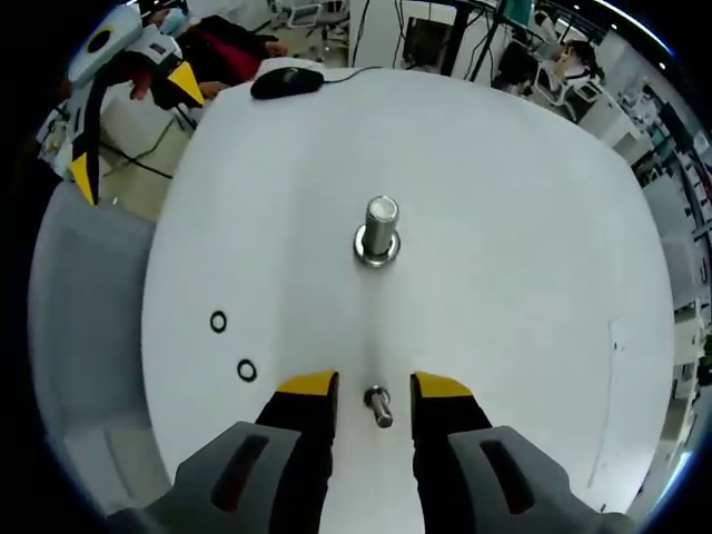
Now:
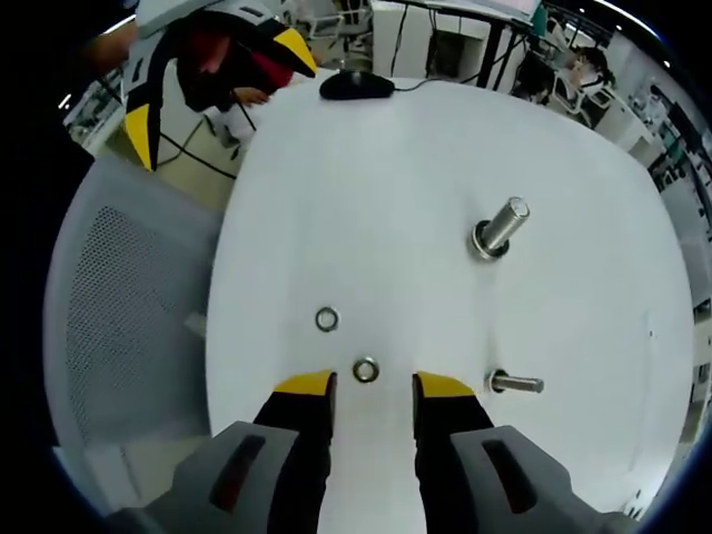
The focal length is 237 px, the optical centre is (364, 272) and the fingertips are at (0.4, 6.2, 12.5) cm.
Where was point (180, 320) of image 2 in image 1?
[126, 324]
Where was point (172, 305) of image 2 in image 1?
[118, 309]
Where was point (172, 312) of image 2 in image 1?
[118, 314]
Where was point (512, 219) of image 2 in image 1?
[379, 223]
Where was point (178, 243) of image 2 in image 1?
[121, 251]
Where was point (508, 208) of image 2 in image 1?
[372, 211]
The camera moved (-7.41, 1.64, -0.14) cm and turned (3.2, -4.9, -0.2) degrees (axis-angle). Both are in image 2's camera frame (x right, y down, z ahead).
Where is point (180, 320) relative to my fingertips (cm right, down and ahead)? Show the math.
Match in image 1: (126, 324)
Lens distortion: too large to triangulate
Depth ≈ 17.2 cm
Right of the camera ≈ -17.4 cm
Down from the camera ≈ 4.6 cm
Offset = (right, down, depth) - fingertips = (-17.4, 4.6, 17.2) - (0.4, 6.2, 12.5) = (-17.8, -1.6, 4.7) cm
Between the fingers? no
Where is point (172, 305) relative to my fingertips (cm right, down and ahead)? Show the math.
Match in image 1: (118, 309)
Lens distortion: too large to triangulate
Depth ≈ 16.8 cm
Right of the camera ≈ -18.0 cm
Down from the camera ≈ 3.1 cm
Offset = (right, down, depth) - fingertips = (-18.0, 3.1, 16.8) - (0.4, 6.2, 12.5) = (-18.4, -3.1, 4.3) cm
Between the fingers? no
